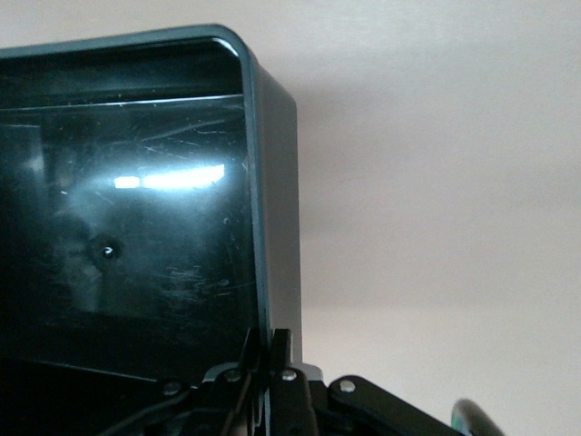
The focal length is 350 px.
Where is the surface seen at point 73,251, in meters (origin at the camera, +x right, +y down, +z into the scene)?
(-0.161, 0.023, 0.256)

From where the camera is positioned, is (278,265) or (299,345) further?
(299,345)

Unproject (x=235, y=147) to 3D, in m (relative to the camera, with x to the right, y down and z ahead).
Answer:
(-0.035, -0.044, 0.215)

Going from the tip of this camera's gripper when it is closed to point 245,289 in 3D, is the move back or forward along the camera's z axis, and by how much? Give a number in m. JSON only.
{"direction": "forward", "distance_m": 0.079}

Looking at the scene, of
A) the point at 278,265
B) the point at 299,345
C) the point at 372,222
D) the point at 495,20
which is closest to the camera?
the point at 278,265

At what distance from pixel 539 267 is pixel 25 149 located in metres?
0.474

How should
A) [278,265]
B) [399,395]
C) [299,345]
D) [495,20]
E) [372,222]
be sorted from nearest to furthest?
[278,265]
[299,345]
[495,20]
[372,222]
[399,395]

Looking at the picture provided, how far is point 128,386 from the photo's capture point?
0.259 metres

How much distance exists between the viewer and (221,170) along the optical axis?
222 mm

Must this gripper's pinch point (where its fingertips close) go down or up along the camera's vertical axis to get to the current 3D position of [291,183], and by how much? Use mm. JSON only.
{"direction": "up", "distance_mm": 77}

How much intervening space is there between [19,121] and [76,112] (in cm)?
4.3

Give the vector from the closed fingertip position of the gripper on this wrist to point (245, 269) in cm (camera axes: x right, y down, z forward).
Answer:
(-2.1, -2.6, 7.5)

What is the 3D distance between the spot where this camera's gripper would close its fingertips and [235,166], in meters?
0.111

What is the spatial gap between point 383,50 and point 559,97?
160 millimetres

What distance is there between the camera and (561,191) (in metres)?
0.335

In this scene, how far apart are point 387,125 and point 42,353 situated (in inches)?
13.86

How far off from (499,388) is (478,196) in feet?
0.871

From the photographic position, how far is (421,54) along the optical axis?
298 millimetres

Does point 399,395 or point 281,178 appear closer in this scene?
point 281,178

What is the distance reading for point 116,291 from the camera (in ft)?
0.853

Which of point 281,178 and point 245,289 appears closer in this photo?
point 281,178

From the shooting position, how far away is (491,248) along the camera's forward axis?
1.194ft

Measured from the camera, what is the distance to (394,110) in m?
0.317

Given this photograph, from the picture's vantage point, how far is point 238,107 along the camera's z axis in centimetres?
20.7

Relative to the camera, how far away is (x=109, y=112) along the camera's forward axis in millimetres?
221

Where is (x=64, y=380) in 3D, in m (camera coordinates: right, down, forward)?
(-0.174, 0.122, 0.265)

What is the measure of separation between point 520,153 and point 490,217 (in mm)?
66
